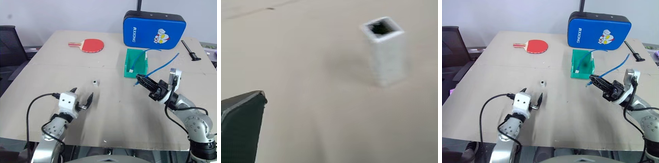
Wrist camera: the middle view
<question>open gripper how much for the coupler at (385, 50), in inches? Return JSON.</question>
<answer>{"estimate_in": 0.7}</answer>
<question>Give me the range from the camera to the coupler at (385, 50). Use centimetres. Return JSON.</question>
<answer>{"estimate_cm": 15.8}</answer>
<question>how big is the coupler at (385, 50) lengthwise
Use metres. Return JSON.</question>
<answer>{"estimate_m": 0.037}</answer>
